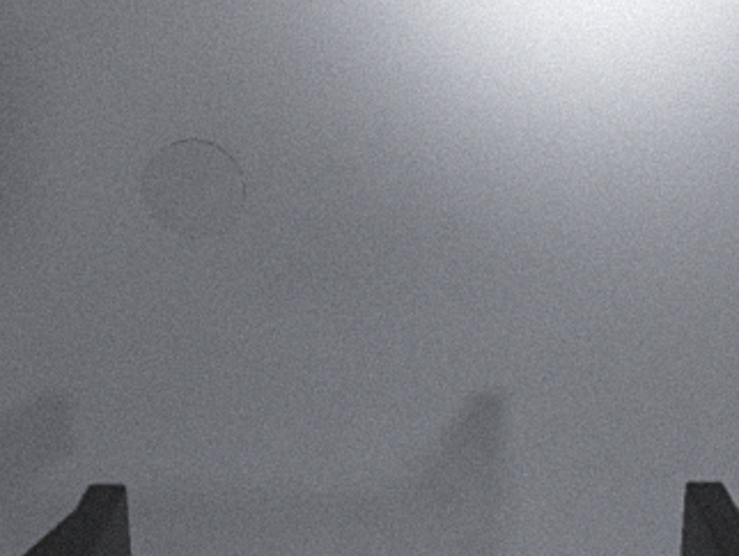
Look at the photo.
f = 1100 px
Operator: How far is it, along the gripper's heading, from the fingertips to the point at (366, 499)?
Robot: 0.108 m from the fingertips.
Operator: Do I correct left or right to get aligned with the point at (366, 499)?
Robot: Easy: left.
